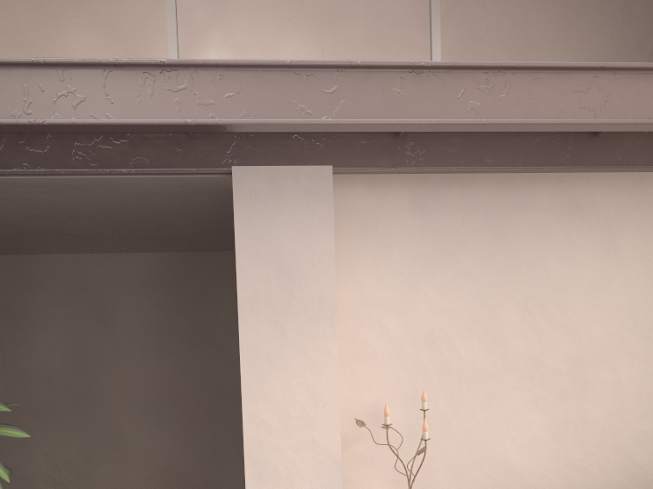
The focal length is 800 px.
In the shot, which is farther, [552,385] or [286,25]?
[286,25]

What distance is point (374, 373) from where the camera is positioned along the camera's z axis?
11.2 ft

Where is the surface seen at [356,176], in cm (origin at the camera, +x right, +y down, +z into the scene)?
(13, -27, 352)

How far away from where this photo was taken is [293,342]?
322cm

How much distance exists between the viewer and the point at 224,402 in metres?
5.69

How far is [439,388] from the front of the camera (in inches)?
135

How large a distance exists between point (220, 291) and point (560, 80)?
3408 millimetres

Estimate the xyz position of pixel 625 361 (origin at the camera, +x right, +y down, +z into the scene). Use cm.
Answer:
(134, 51, 352)

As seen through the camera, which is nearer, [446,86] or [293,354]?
[446,86]

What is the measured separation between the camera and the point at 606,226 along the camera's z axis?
359 centimetres

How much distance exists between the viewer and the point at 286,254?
3.27 metres

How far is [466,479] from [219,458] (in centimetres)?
270

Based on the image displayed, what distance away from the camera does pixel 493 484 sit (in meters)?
3.40

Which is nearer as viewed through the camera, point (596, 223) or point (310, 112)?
point (310, 112)

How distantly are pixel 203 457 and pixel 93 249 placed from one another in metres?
1.63

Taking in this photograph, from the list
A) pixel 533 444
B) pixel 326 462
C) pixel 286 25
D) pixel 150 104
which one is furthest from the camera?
pixel 286 25

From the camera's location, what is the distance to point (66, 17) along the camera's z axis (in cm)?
536

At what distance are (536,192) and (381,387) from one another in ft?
3.55

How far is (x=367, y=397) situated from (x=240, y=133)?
4.01ft

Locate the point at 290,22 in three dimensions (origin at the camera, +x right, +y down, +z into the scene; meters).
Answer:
(-0.22, -1.36, 5.48)

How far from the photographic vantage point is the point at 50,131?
2.77 meters

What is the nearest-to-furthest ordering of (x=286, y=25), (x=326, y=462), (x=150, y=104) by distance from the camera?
(x=150, y=104) < (x=326, y=462) < (x=286, y=25)

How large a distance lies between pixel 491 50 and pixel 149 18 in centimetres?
218
